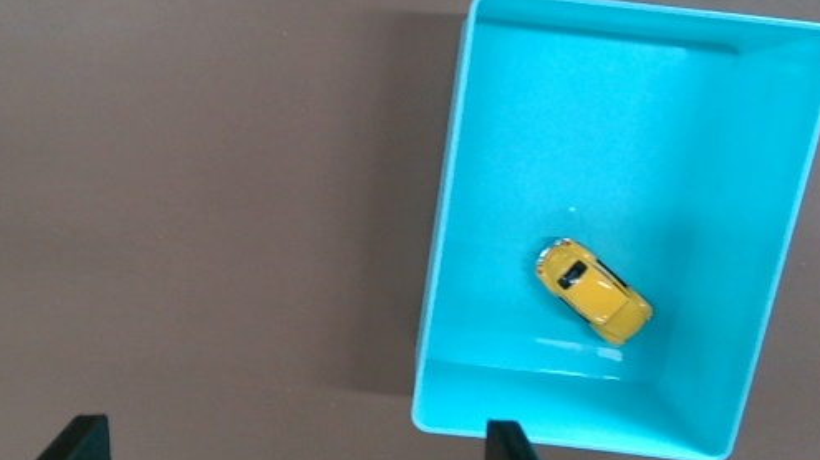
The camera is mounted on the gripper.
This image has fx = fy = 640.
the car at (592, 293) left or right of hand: Right
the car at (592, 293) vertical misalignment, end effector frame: 2 inches down
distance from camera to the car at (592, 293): 21 inches
